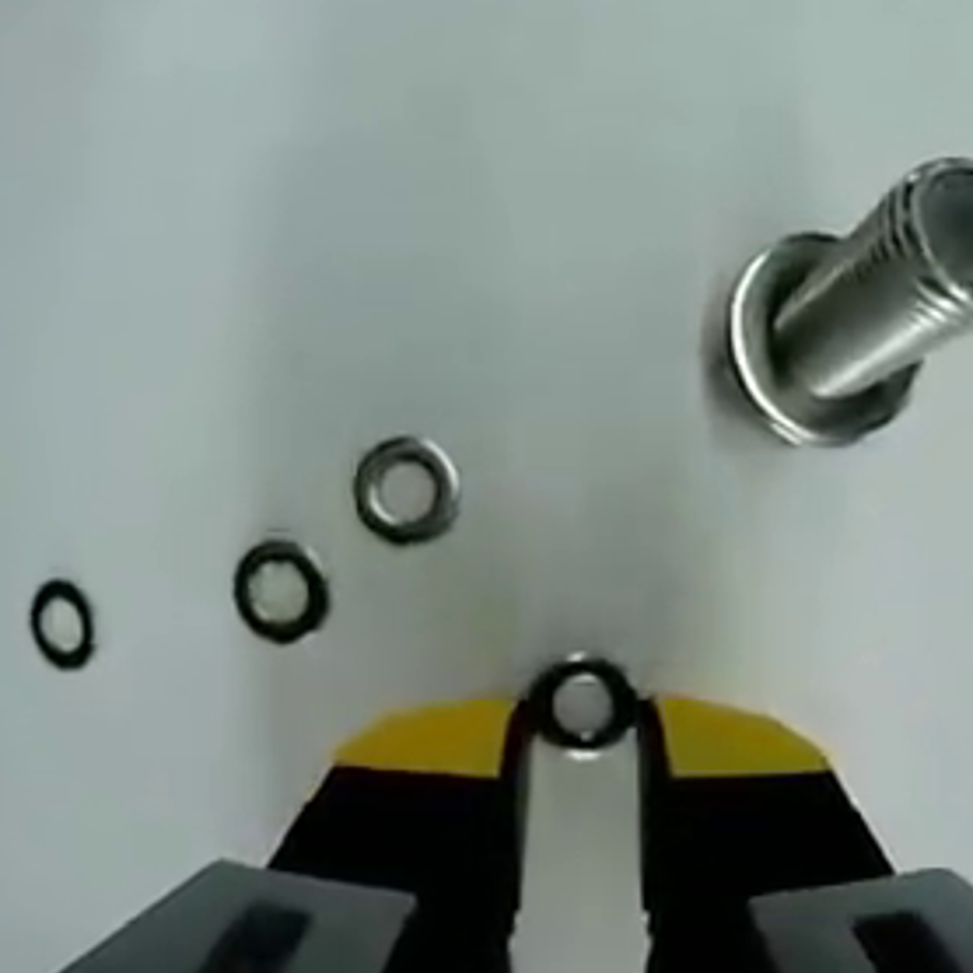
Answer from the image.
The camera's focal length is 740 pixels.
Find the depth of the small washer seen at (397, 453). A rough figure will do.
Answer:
around 13 centimetres
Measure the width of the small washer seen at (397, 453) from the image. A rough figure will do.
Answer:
around 2 centimetres
